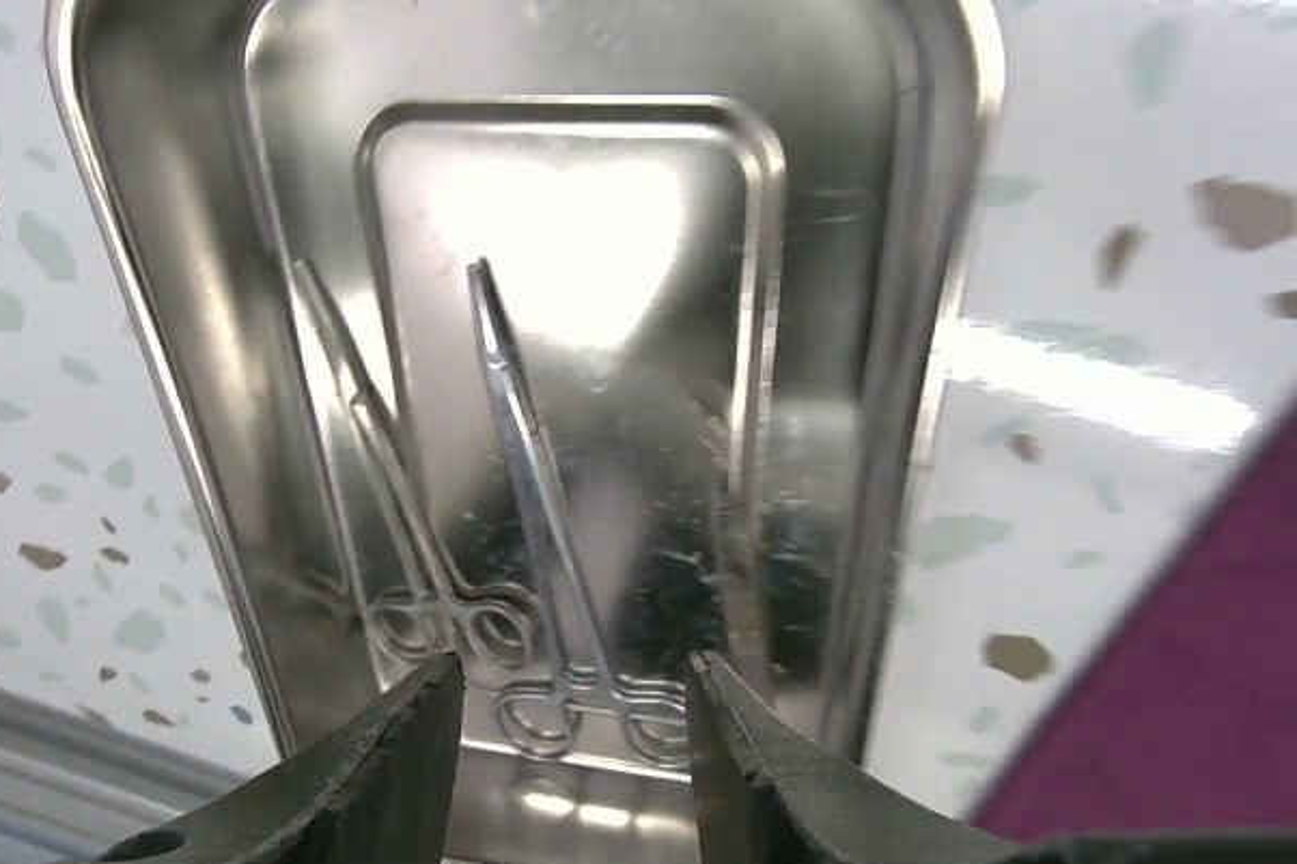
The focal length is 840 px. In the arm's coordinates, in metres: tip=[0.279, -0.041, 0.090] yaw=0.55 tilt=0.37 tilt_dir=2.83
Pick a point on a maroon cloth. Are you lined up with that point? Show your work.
Maroon cloth: at (1175, 733)
Where the gripper would land: (661, 461)
Error right in the picture: about 0.141 m
Error up in the picture: about -0.061 m
Picture right, in the arm's axes = (cos(yaw), sin(yaw)) = (cos(0.55), sin(0.55)) = (0.853, 0.523)
Picture up, in the arm's axes = (-sin(yaw), cos(yaw)) = (-0.523, 0.853)
Move = error right * picture right + error up * picture up = 0.141 * (0.853, 0.523) + (-0.061) * (-0.523, 0.853) = (0.152, 0.022) m
Goal = tip + move = (0.279, -0.041) + (0.152, 0.022) = (0.431, -0.019) m
Length of the move = sqrt(0.152^2 + 0.022^2) = 0.154 m
Lined up (within 0.02 m)? 0.154 >= 0.02, so no
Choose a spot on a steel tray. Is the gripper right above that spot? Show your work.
Steel tray: at (709, 192)
Where the gripper would land: (661, 461)
Error right in the picture: about 0.008 m
Error up in the picture: about 0.065 m
Picture right, in the arm's axes = (cos(yaw), sin(yaw)) = (cos(0.55), sin(0.55)) = (0.853, 0.523)
Picture up, in the arm's axes = (-sin(yaw), cos(yaw)) = (-0.523, 0.853)
Move = error right * picture right + error up * picture up = 0.008 * (0.853, 0.523) + 0.065 * (-0.523, 0.853) = (-0.027, 0.060) m
Goal = tip + move = (0.279, -0.041) + (-0.027, 0.060) = (0.252, 0.019) m
Length of the move = sqrt((-0.027)^2 + 0.060^2) = 0.066 m
Lined up (within 0.02 m)? 0.066 >= 0.02, so no
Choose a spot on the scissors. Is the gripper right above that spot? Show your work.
Scissors: at (423, 615)
Where the gripper would land: (661, 461)
Error right in the picture: about -0.071 m
Error up in the picture: about -0.063 m
Picture right, in the arm's axes = (cos(yaw), sin(yaw)) = (cos(0.55), sin(0.55)) = (0.853, 0.523)
Picture up, in the arm's axes = (-sin(yaw), cos(yaw)) = (-0.523, 0.853)
Move = error right * picture right + error up * picture up = -0.071 * (0.853, 0.523) + (-0.063) * (-0.523, 0.853) = (-0.028, -0.091) m
Goal = tip + move = (0.279, -0.041) + (-0.028, -0.091) = (0.251, -0.132) m
Length of the move = sqrt((-0.028)^2 + (-0.091)^2) = 0.095 m
Lined up (within 0.02 m)? 0.095 >= 0.02, so no
